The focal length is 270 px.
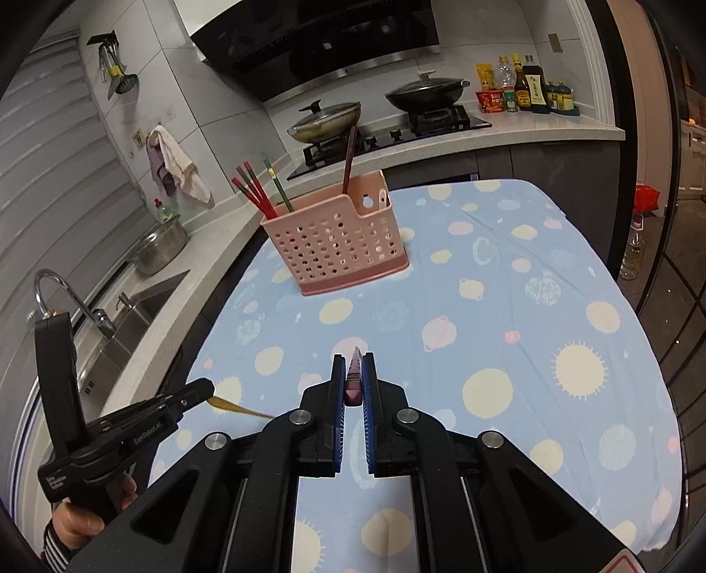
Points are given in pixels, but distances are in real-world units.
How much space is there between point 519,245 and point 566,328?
167 mm

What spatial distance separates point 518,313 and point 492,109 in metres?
1.080

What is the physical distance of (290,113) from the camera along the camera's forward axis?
1142 mm

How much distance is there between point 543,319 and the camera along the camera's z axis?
26.1cm

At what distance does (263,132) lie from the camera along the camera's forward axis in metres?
1.091

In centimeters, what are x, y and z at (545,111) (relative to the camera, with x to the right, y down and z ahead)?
(77.4, -75.1, 71.1)

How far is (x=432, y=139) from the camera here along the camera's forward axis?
72.6 cm

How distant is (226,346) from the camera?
423 mm

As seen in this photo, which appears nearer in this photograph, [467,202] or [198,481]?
[198,481]

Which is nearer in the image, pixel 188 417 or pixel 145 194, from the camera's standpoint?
pixel 188 417

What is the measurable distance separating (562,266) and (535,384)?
0.190 metres

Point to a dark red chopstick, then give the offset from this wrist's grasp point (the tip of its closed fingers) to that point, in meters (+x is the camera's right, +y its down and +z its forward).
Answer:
[354,379], offset (-0.001, 0.001, -0.010)

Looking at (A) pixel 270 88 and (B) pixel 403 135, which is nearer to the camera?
(B) pixel 403 135

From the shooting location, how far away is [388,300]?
377 millimetres

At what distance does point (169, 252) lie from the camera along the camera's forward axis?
0.792 m

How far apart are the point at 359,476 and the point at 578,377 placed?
0.238m

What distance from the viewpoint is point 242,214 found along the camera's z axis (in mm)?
805

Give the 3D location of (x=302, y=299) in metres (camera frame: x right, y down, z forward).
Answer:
(-0.088, 0.005, 0.450)
